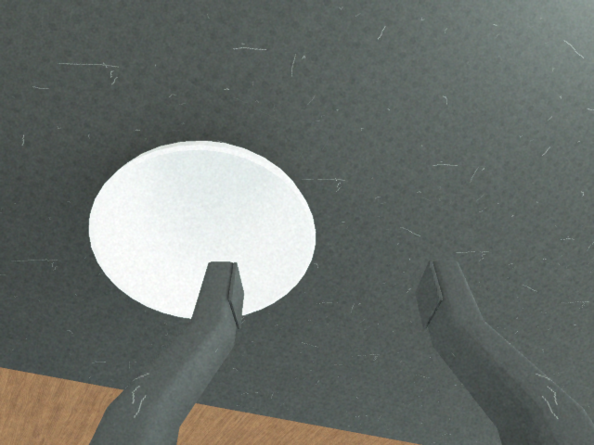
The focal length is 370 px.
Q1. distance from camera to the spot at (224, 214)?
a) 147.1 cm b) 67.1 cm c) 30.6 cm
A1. c)

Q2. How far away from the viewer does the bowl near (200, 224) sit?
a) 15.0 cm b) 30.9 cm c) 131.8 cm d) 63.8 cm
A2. b)

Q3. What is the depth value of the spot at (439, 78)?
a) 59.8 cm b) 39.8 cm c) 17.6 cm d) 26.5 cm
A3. d)

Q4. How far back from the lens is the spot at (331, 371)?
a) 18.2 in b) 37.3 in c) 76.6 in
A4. a)

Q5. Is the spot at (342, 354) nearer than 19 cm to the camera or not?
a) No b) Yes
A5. a)

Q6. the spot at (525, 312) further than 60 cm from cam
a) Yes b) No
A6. b)

